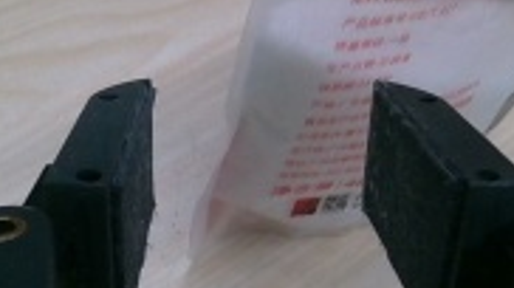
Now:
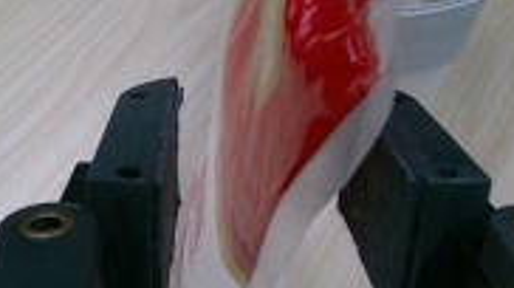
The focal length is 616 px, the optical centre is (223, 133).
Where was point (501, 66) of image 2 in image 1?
out of view
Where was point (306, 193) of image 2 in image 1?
moved
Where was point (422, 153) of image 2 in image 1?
on the gripper
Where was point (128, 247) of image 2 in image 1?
on the gripper
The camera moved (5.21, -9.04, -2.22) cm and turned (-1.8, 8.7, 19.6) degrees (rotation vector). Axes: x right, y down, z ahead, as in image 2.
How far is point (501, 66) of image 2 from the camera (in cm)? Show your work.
Same point in image 1: out of view, so can't triangulate
Estimated depth ~ 36.5 cm
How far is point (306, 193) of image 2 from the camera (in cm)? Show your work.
Same point in image 1: it moved, so can't triangulate
Estimated depth ~ 8.9 cm
